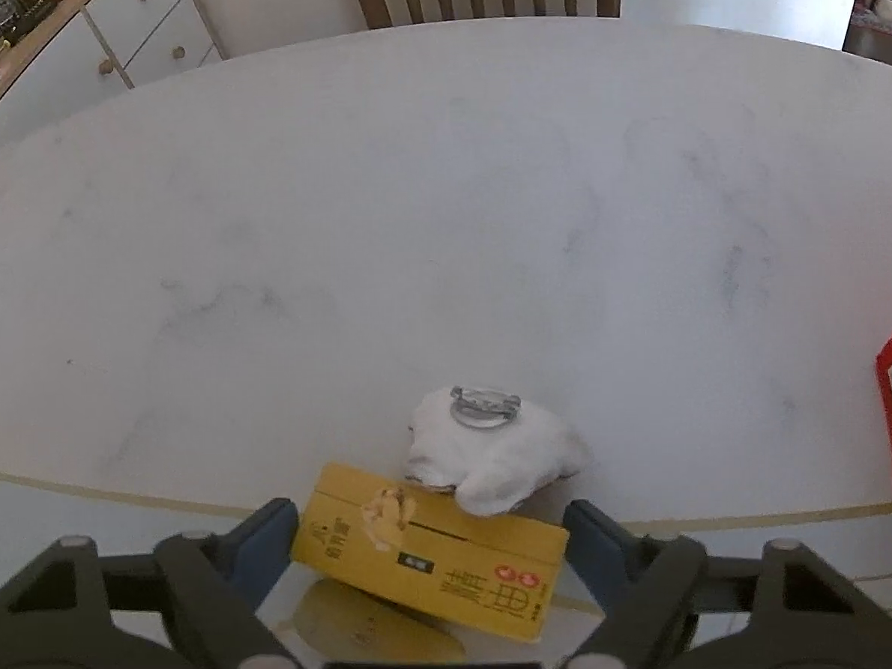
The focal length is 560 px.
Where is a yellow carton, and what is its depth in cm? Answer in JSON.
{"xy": [402, 542], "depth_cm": 14.1}
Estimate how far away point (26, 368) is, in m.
0.242
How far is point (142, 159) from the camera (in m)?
0.300
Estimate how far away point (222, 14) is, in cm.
86.1
